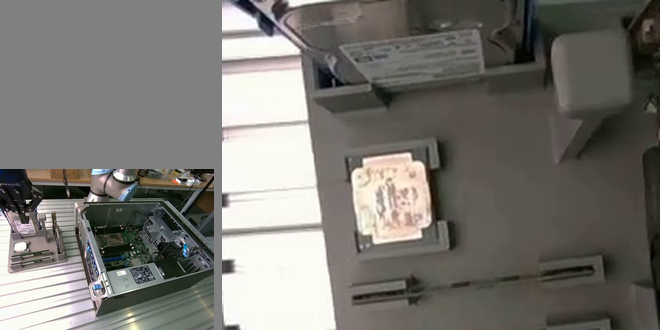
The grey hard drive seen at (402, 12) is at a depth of 252 millimetres.
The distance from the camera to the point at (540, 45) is 331 millimetres.
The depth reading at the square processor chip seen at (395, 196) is 354 millimetres.
